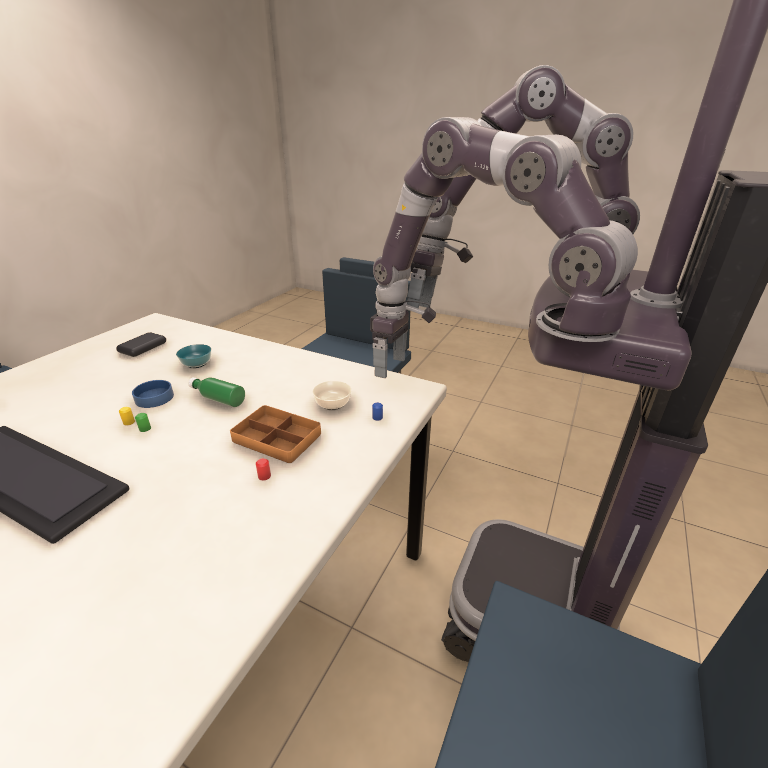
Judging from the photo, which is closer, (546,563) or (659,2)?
(546,563)

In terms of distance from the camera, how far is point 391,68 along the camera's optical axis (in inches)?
121.30

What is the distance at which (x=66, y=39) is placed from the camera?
2199 millimetres

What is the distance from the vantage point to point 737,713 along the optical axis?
69.0 cm

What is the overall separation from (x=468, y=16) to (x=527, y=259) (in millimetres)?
1555

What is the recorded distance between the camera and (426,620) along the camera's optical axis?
1452mm

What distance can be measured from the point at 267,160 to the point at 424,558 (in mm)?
3340

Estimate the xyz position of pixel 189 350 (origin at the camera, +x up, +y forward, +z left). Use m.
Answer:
(0.108, 1.421, 0.626)

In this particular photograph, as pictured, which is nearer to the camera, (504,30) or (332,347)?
(332,347)

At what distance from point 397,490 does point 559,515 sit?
0.69 metres

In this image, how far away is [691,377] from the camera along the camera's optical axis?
2.520 feet

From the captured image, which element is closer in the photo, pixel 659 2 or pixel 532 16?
pixel 659 2

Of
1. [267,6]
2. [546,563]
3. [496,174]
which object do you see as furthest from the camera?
[267,6]

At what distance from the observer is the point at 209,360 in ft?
4.69

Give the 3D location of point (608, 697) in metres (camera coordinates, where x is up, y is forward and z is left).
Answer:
(-0.590, 0.831, -0.423)

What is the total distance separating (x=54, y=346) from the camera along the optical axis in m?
2.48

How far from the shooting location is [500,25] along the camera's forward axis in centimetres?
270.1

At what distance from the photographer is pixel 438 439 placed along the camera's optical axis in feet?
7.48

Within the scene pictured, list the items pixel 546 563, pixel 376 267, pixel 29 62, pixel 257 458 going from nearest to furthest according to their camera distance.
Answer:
pixel 376 267 < pixel 257 458 < pixel 546 563 < pixel 29 62

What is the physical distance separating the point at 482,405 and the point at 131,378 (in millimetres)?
1815

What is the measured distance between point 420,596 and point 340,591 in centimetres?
27.8

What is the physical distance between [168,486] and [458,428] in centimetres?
166.2

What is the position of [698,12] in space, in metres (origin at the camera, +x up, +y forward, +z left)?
(1.941, 2.308, -1.643)
